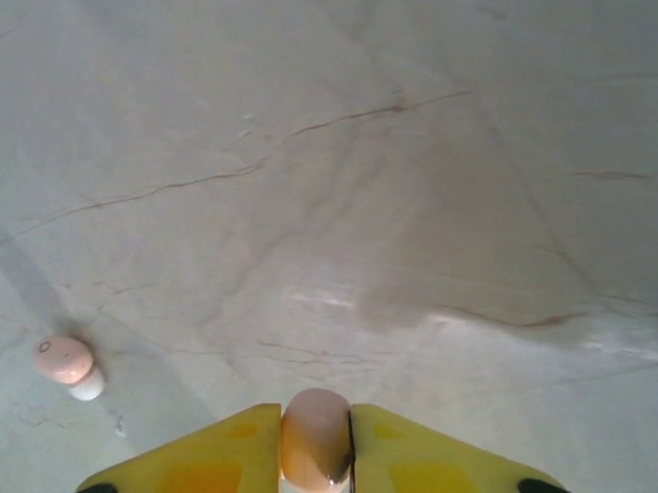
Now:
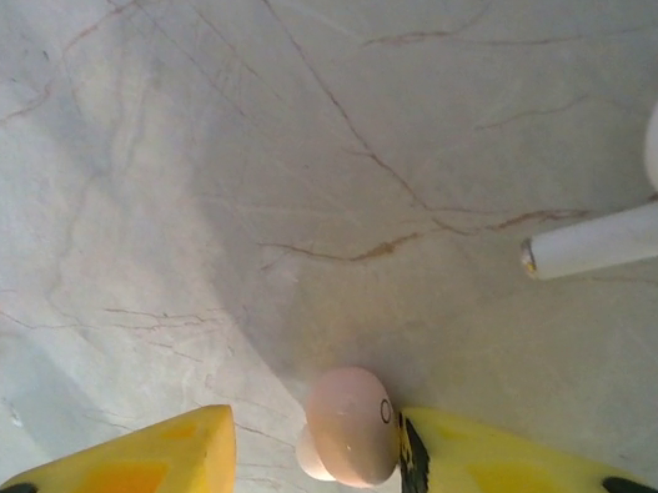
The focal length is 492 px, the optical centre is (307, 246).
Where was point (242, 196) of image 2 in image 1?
[432, 268]
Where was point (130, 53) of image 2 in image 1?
[355, 148]
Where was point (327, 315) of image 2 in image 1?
[488, 366]
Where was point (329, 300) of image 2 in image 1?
[492, 354]
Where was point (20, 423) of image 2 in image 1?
[124, 434]
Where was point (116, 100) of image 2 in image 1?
[329, 180]
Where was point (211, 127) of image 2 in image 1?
[417, 213]
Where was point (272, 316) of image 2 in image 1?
[434, 362]
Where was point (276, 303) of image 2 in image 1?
[441, 353]
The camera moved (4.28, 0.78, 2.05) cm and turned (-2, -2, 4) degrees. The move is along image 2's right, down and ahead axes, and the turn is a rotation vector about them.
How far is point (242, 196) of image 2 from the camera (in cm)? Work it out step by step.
Same point in image 1: (432, 268)
Lens distortion: small
Without the rotation = (432, 268) rotated by (2, 2, -4) degrees = (451, 242)
Parallax in x = 451 - 242 = 209 px
Pixels from centre = 451 - 307 = 144 px
Depth = (focal length · move right - pixels from centre · move ahead) / parallax = (492 · 4.28 - 144 · 2.05) / 209 = (2105.76 - 295.2) / 209 = 1810.56 / 209 = 8.7 cm
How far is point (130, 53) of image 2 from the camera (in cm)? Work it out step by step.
Same point in image 1: (355, 148)
Lens distortion: small
Without the rotation = (355, 148) rotated by (2, 2, -4) degrees = (365, 126)
Parallax in x = 365 - 130 = 235 px
Pixels from centre = 365 - 307 = 58 px
Depth = (focal length · move right - pixels from centre · move ahead) / parallax = (492 · 4.28 - 58 · 2.05) / 235 = (2105.76 - 118.9) / 235 = 1986.86 / 235 = 8.5 cm
